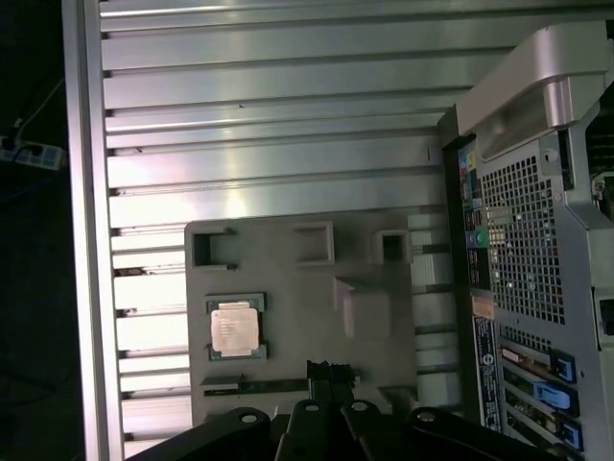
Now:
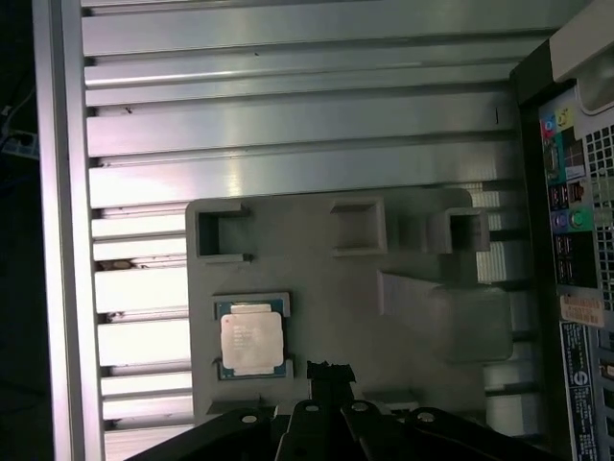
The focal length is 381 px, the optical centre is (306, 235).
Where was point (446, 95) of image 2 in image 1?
[389, 138]
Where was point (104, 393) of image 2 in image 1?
[121, 371]
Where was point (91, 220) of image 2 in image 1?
[111, 237]
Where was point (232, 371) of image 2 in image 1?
[220, 353]
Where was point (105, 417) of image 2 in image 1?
[122, 389]
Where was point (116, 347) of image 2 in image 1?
[130, 335]
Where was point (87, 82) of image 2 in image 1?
[107, 129]
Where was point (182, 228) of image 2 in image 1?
[182, 243]
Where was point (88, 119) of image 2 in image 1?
[108, 158]
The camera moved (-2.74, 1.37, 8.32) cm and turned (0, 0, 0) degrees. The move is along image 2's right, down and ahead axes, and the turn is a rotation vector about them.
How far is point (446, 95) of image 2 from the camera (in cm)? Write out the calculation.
In image 1: (389, 138)
Lens distortion: small
With the camera's turn undone = (389, 138) rotated by (0, 0, 0) degrees = (389, 138)
Parallax in x = 389 - 446 = -57 px
Pixels from centre = 389 - 306 = 83 px
Depth = (focal length × move right - pixels from centre × move ahead) / parallax = (381 × (-2.74) - 83 × 8.32) / (-57) = (-1043.94 - 690.56) / (-57) = -1734.5 / (-57) = 30.4 cm
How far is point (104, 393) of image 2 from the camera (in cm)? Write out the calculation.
In image 1: (121, 371)
Lens distortion: small
With the camera's turn undone = (121, 371) rotated by (0, 0, 0) degrees = (121, 371)
Parallax in y = 371 - 393 = -22 px
Pixels from centre = 371 - 235 = 136 px
Depth = (focal length × move down - pixels from centre × move ahead) / parallax = (381 × 1.37 - 136 × 8.32) / (-22) = (521.97 - 1131.52) / (-22) = -609.55 / (-22) = 27.7 cm
